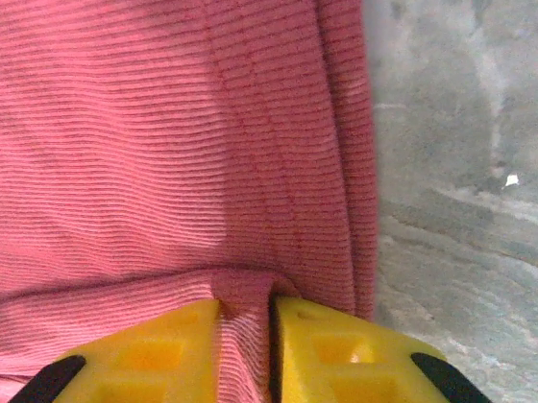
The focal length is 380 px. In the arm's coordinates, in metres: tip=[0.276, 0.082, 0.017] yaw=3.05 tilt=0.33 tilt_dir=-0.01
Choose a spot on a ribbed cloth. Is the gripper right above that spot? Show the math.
Ribbed cloth: at (153, 124)
Going straight down, the gripper lands at: (247, 314)
Offset right in the picture ≈ -0.022 m
Offset up in the picture ≈ 0.047 m
Picture right, in the arm's axes = (cos(yaw), sin(yaw)) = (cos(3.05), sin(3.05)) = (-0.996, 0.091)
Picture up, in the arm's axes = (-sin(yaw), cos(yaw)) = (-0.091, -0.996)
Move = offset right * picture right + offset up * picture up = -0.022 * (-0.996, 0.091) + 0.047 * (-0.091, -0.996) = (0.018, -0.049) m
Goal = tip + move = (0.276, 0.082) + (0.018, -0.049) = (0.294, 0.033) m
Length of the move = sqrt(0.018^2 + (-0.049)^2) = 0.052 m
Lined up (within 0.02 m)? 0.052 >= 0.02, so no
